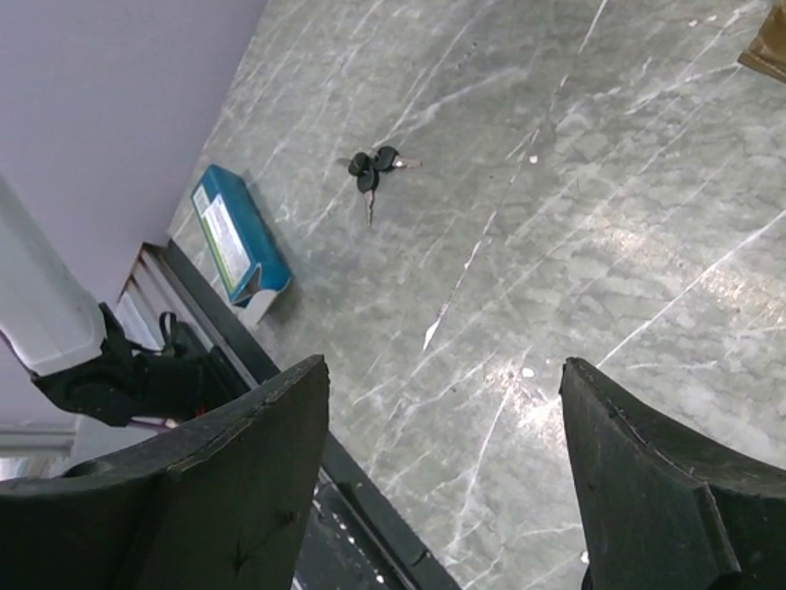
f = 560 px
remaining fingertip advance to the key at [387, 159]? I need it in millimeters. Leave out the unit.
307
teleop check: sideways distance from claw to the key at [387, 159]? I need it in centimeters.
left 6.3
